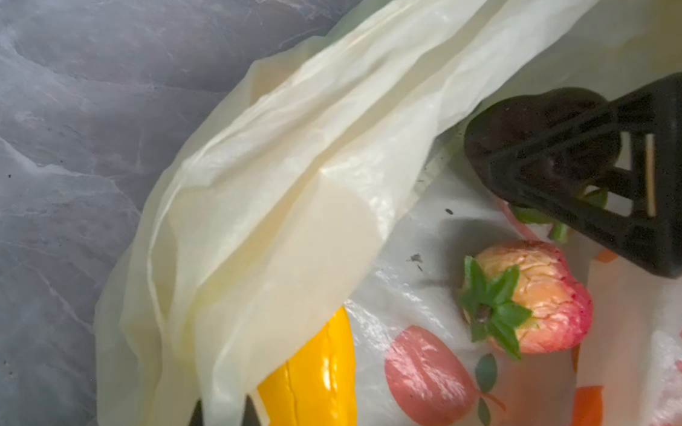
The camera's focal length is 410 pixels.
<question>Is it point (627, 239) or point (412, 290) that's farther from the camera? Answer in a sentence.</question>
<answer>Ranking point (627, 239) and point (412, 290) by depth, the farther comes out as point (412, 290).</answer>
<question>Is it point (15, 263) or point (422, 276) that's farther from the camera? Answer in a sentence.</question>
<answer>Ranking point (15, 263) and point (422, 276) by depth, the farther comes out as point (422, 276).</answer>
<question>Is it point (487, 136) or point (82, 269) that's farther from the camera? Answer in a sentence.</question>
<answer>Ranking point (487, 136) and point (82, 269) by depth, the farther comes out as point (487, 136).</answer>
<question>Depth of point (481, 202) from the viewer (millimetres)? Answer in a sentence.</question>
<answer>Relative to the camera, point (481, 202) sits at a depth of 275 mm.</answer>
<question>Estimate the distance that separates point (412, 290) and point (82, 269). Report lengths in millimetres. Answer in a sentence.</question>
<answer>Going straight from point (412, 290) to point (82, 269) covers 164 mm.</answer>
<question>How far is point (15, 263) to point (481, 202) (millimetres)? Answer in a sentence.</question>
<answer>A straight line from point (15, 263) to point (481, 202) would be 254 mm long.</answer>
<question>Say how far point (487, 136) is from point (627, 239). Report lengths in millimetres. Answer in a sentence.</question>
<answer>A straight line from point (487, 136) to point (627, 239) would be 69 mm long.</answer>
